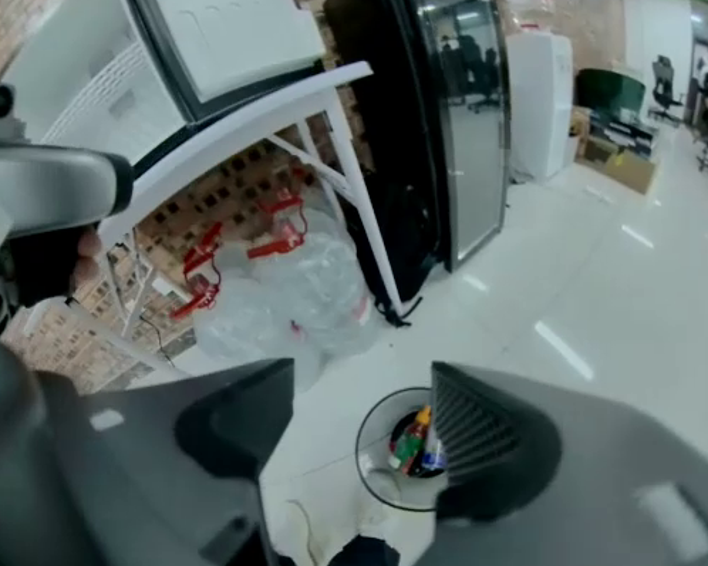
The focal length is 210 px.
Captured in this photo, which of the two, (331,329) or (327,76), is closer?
(327,76)

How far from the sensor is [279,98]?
18.3cm

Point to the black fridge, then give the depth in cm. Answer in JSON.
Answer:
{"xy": [428, 105], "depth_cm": 42.4}

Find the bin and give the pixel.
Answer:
(380, 465)

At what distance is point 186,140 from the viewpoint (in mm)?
296

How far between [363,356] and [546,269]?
818mm

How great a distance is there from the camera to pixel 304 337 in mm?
690

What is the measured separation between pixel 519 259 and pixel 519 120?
834mm

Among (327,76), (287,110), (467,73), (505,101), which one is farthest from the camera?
(505,101)

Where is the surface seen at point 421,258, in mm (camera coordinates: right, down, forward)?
(243, -88, 744)

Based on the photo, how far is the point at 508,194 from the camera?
101.1 centimetres

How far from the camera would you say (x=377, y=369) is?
72.0 cm

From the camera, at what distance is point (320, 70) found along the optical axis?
1.345ft

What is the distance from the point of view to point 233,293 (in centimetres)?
51.4

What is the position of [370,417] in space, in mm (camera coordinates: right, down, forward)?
(49, 428, 629)

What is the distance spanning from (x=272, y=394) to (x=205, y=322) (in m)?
0.51

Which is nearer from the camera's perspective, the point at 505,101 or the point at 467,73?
the point at 467,73

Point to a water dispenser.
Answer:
(542, 76)

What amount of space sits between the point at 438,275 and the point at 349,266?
50.3cm

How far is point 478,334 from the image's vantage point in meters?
0.67
